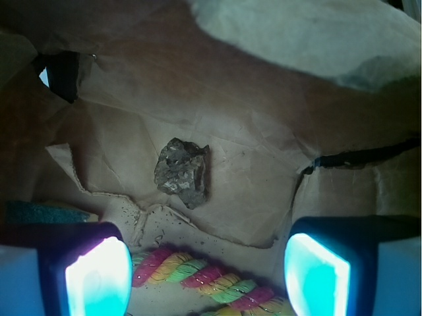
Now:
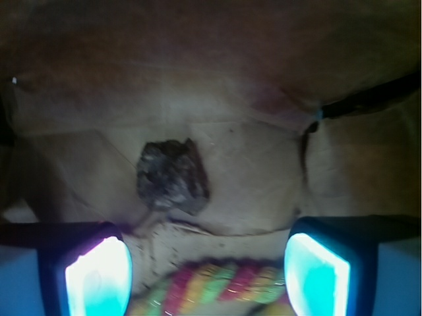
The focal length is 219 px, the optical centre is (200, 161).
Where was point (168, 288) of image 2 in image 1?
[147, 258]
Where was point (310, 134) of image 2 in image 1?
[305, 175]
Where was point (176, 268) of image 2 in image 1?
[158, 246]
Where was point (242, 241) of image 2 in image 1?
[220, 245]
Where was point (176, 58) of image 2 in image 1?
[220, 82]
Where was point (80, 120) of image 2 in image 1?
[131, 103]
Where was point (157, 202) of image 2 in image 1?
[166, 183]
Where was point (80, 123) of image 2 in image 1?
[129, 105]
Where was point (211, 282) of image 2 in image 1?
[184, 266]
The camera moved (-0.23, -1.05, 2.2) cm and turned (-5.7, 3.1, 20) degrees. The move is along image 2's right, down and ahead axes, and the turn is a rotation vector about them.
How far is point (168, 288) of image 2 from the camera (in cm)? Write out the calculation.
Same point in image 1: (147, 258)
Lens distortion: small
Without the rotation = (147, 258) rotated by (5.7, -3.1, -20) degrees = (169, 248)
Parallax in y = 248 − 288 = -40 px
Pixels from centre = 248 − 161 = 87 px
Depth = (focal length × move down − pixels from centre × move ahead) ÷ parallax = (219 × (-1.05) − 87 × 2.2) ÷ (-40) = (-229.95 − 191.4) ÷ (-40) = -421.35 ÷ (-40) = 10.5 cm
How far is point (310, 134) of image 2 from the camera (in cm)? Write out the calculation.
Same point in image 1: (305, 175)
Lens distortion: small
Without the rotation = (305, 175) rotated by (5.7, -3.1, -20) degrees = (286, 119)
Parallax in x = 286 − 310 = -24 px
Pixels from centre = 286 − 200 = 86 px
Depth = (focal length × move right − pixels from centre × move ahead) ÷ parallax = (219 × (-0.23) − 86 × 2.2) ÷ (-24) = (-50.37 − 189.2) ÷ (-24) = -239.57 ÷ (-24) = 10.0 cm
